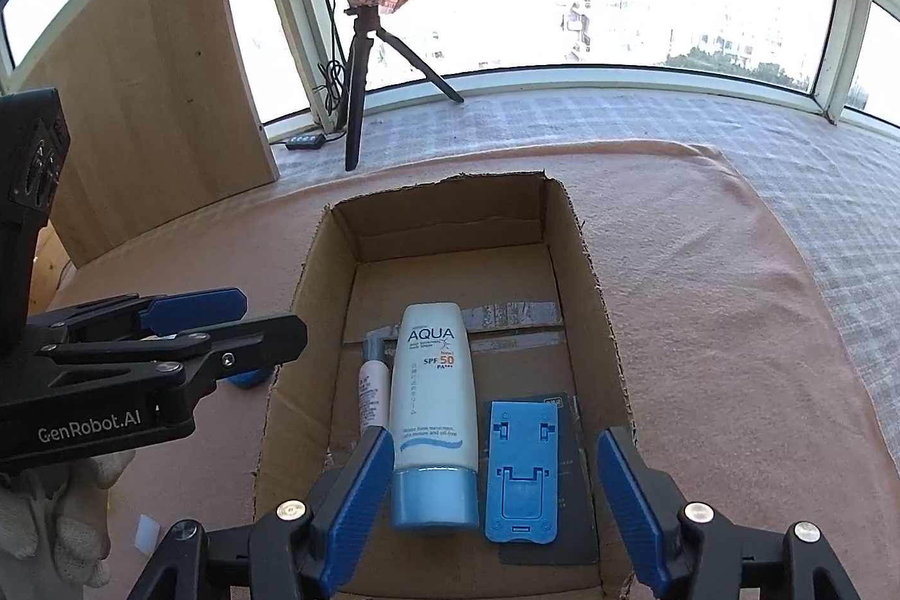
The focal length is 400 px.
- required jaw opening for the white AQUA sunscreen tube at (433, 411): 45mm
